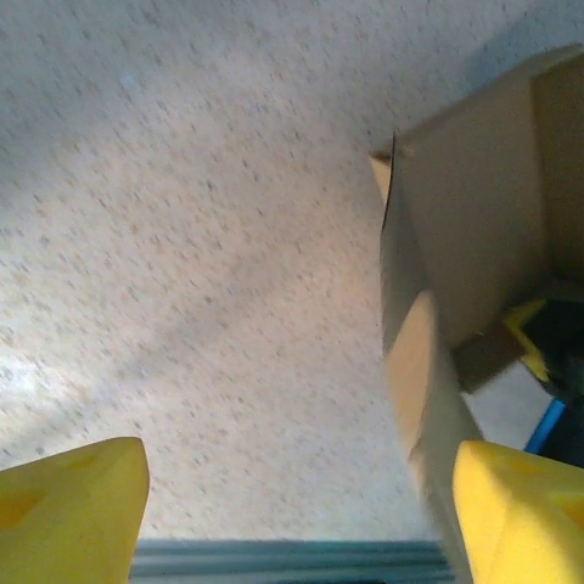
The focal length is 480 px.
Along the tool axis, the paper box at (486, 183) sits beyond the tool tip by 280 mm.
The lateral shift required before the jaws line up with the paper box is 135 mm to the right.
